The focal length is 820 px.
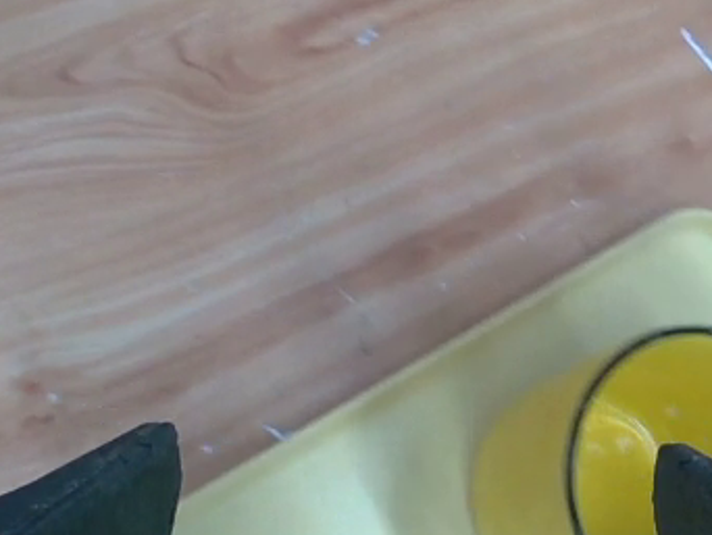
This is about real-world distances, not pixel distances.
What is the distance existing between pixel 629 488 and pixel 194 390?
15.9 cm

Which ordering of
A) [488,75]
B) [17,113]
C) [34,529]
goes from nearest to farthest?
1. [34,529]
2. [17,113]
3. [488,75]

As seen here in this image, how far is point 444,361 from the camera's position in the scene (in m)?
0.295

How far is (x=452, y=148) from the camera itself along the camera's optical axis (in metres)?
0.323

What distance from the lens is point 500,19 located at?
346mm

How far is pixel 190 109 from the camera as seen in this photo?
0.304 m

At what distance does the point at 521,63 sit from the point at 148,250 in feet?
0.558

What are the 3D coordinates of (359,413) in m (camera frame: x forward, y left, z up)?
(0.282, -0.001, -0.051)

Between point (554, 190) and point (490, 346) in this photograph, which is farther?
point (554, 190)

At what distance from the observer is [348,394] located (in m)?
0.286

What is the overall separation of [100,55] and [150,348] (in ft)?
0.352

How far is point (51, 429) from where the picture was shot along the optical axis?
0.261 meters

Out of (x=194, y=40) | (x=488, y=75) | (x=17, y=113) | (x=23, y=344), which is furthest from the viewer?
(x=488, y=75)

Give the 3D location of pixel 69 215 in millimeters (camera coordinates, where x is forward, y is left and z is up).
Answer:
(283, 96, 17)

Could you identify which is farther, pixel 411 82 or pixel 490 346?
pixel 411 82

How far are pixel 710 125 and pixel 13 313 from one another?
292 mm

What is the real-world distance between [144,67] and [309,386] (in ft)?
0.422

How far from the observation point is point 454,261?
0.310m

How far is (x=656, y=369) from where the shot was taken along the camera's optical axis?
0.826 feet

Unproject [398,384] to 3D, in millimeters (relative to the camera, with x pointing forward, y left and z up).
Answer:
(289, -15, -42)

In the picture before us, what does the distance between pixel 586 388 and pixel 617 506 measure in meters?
0.093

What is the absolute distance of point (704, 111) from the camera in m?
0.358

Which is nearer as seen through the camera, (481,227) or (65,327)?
(65,327)
